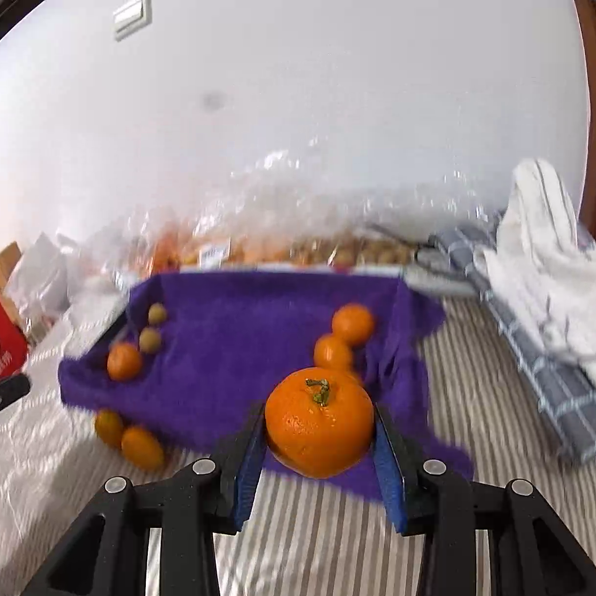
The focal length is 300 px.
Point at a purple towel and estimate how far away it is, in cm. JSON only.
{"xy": [235, 332], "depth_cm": 31.4}
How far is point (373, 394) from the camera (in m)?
0.236
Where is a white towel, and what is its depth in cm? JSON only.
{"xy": [564, 294], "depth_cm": 19.7}
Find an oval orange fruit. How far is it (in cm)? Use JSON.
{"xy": [317, 414], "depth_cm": 9.6}
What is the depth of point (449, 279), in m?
0.321
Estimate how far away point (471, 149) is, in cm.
35.3
